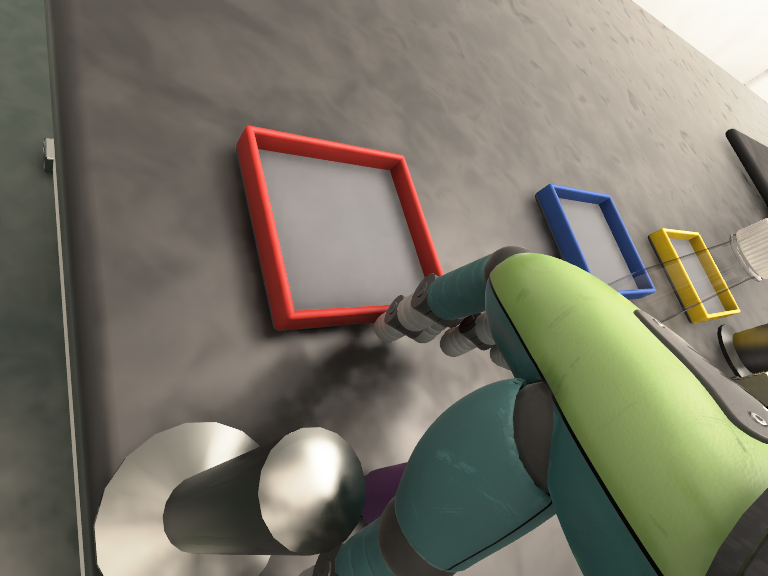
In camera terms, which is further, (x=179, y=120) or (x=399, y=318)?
(x=179, y=120)

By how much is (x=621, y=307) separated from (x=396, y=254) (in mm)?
163

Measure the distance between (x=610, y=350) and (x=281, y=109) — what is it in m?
0.230

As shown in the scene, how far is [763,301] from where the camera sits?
2.075 ft

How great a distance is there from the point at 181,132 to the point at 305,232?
0.239ft

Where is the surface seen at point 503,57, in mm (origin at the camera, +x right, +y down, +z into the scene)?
(119, -230, 472)

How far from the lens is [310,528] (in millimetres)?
90

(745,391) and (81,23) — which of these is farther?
(81,23)

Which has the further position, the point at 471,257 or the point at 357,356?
the point at 471,257

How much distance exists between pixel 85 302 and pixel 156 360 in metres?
0.032

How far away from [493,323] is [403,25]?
34.3 cm

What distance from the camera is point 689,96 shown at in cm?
90.4

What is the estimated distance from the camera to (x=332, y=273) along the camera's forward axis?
0.230 metres

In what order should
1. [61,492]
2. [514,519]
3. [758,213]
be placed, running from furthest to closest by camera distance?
[758,213] > [61,492] > [514,519]

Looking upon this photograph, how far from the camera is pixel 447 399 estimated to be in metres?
0.246

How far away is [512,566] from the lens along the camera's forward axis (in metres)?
0.227

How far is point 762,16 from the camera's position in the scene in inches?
87.40

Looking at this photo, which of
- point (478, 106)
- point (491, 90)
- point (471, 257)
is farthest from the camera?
point (491, 90)

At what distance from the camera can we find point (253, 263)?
0.702 feet

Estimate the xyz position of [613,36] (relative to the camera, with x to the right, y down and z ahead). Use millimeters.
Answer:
(368, -403, 760)

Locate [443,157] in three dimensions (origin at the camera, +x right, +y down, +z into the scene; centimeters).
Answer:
(4.2, -9.3, 33.7)

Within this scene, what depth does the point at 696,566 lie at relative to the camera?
0.061 meters

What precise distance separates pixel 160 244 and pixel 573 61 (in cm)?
58.1
